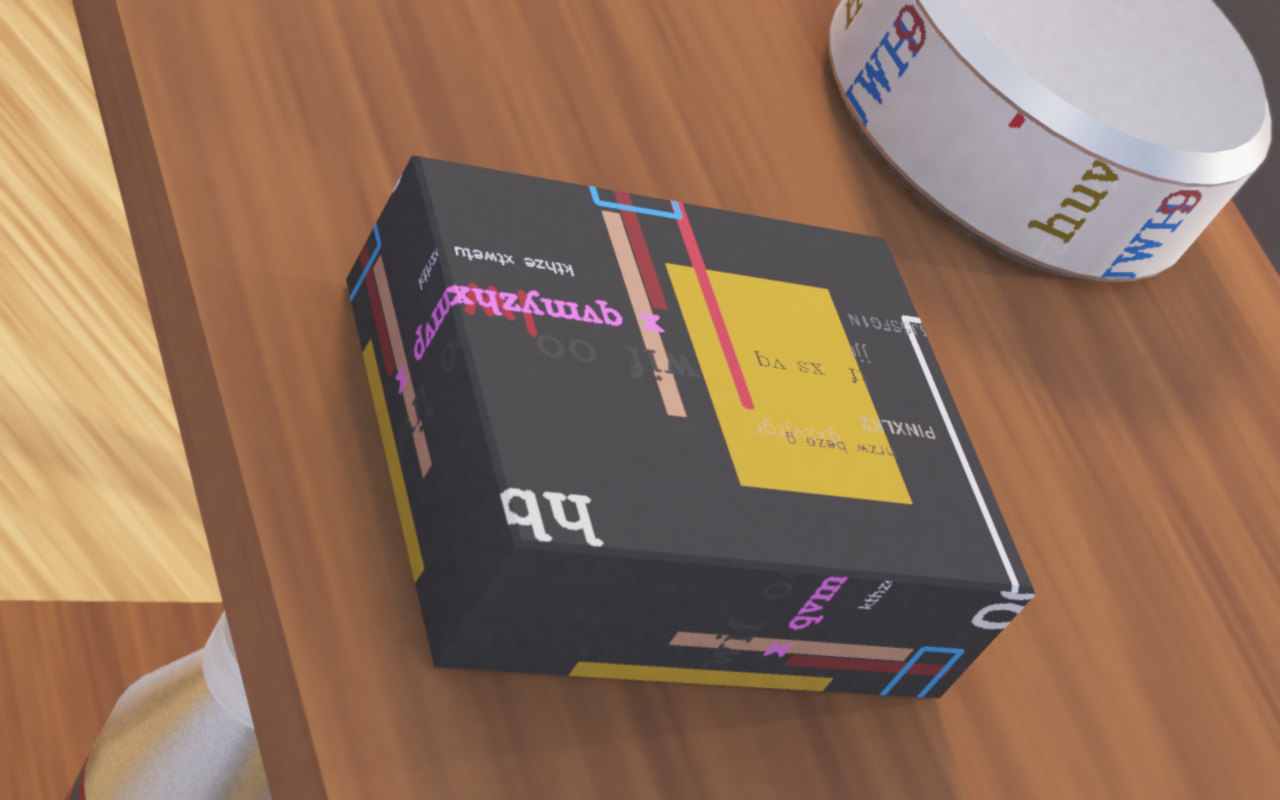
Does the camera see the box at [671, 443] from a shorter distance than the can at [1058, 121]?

Yes.

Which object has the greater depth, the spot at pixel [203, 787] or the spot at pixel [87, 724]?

spot at pixel [87, 724]

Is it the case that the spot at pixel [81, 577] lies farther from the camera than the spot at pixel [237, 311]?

Yes.

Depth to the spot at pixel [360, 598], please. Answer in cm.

32.1

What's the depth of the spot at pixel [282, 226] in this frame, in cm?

36.3

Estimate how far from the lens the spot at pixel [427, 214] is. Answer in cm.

33.6

